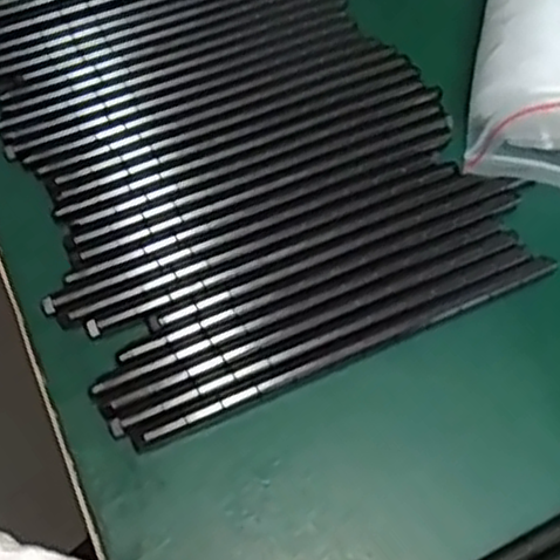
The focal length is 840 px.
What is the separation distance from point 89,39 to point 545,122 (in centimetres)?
21.4

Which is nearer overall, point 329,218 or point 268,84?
point 329,218

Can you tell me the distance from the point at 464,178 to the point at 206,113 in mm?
116

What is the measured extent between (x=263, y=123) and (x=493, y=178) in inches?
4.02

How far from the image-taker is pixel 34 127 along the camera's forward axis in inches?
14.40

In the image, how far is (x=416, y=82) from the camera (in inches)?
15.17

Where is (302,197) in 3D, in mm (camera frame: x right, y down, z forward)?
(9, -35, 351)

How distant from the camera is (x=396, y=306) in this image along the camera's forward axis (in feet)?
1.068

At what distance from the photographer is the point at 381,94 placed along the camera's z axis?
1.250ft

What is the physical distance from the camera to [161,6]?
403 millimetres

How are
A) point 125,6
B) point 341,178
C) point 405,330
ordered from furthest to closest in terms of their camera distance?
point 125,6 > point 341,178 > point 405,330

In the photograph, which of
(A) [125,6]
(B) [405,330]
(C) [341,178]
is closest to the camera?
(B) [405,330]

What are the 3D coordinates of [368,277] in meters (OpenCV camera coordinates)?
(0.034, -0.002, 0.332)

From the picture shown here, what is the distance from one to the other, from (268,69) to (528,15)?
11.8 cm

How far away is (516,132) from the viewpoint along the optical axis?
0.366m

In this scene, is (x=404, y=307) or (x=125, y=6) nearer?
(x=404, y=307)

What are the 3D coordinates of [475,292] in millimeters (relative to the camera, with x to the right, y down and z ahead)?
(75, 4, 332)

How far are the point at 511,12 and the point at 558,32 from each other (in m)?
0.026

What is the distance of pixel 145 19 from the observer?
1.311 ft

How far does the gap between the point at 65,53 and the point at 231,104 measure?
0.286 ft

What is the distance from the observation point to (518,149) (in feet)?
1.206

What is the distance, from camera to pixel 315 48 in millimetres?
397

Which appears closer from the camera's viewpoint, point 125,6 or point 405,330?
point 405,330
